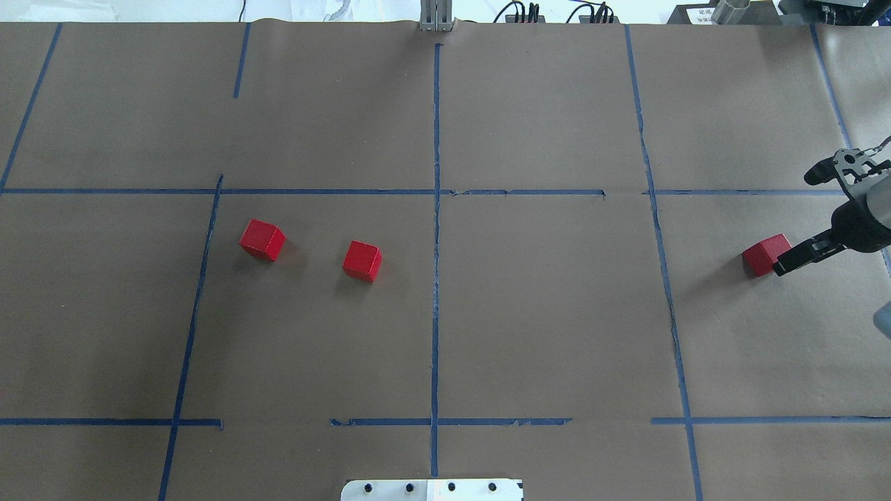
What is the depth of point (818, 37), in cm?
103.0
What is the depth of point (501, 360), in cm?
79.1
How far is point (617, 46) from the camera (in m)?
1.022
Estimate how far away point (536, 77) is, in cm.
99.2
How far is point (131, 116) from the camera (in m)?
0.947
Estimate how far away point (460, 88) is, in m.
0.984
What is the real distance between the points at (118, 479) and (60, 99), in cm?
73.9
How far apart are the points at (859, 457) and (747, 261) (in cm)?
33.1
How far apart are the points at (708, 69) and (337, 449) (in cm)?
100.7
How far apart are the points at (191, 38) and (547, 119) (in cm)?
76.0
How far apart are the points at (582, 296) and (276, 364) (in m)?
0.519
